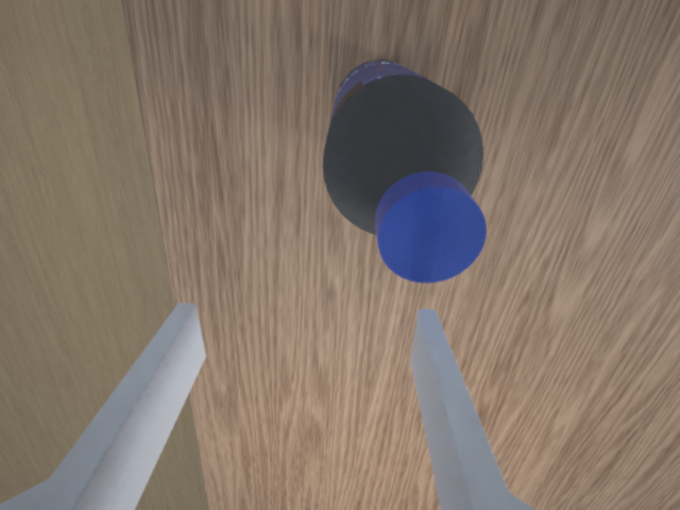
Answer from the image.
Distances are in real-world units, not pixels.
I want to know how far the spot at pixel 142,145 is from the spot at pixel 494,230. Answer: ~1.104 m
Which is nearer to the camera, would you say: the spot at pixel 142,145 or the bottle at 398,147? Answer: The bottle at 398,147
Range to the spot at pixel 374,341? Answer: ~0.417 m
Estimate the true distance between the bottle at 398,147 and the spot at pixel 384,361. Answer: ~0.346 m
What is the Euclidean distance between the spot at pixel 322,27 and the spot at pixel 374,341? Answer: ~0.301 m
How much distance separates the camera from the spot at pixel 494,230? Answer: ~0.347 m
